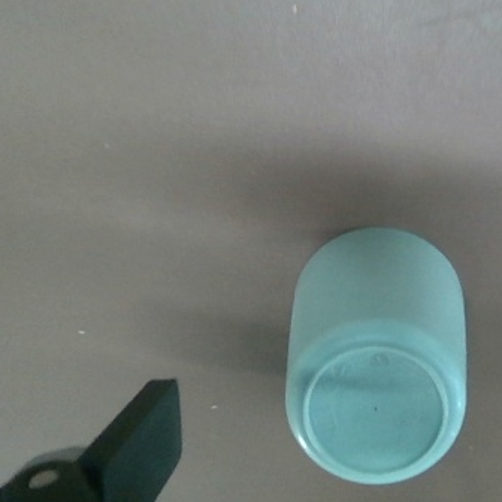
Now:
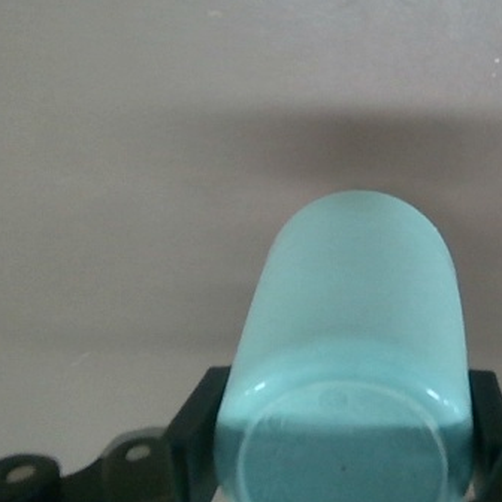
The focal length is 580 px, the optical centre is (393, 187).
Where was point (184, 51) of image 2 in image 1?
[257, 40]
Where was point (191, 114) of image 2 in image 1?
[251, 103]
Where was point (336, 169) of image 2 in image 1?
[384, 184]
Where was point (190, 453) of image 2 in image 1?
on the gripper
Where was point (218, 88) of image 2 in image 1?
[283, 82]
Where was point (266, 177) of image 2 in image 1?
[312, 178]
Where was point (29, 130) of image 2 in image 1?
[84, 89]
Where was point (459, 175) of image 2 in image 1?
out of view
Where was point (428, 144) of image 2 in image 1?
[479, 174]
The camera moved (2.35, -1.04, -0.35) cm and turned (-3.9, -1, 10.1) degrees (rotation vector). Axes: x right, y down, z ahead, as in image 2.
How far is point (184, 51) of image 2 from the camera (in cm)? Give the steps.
Same point in image 1: (257, 40)
Lens distortion: small
Corrected for the turn = (257, 40) rotated by (3.9, 1, -10.1) degrees = (238, 24)
Shift in x = 238 - 184 = 54 px
Pixels from centre = 238 - 393 = -155 px
Depth = (focal length * move right - pixels from centre * move ahead) / shift = (580 * 2.35 - (-155) * (-0.35)) / 54 = (1363 - 54.25) / 54 = 1308.75 / 54 = 24.2 cm
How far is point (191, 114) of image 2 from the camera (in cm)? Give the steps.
Same point in image 1: (251, 103)
Lens distortion: small
Corrected for the turn = (251, 103) rotated by (3.9, 1, -10.1) degrees = (244, 89)
Shift in x = 244 - 191 = 53 px
Pixels from centre = 244 - 393 = -149 px
Depth = (focal length * move right - pixels from centre * move ahead) / shift = (580 * 2.35 - (-149) * (-0.35)) / 53 = (1363 - 52.15) / 53 = 1310.85 / 53 = 24.7 cm
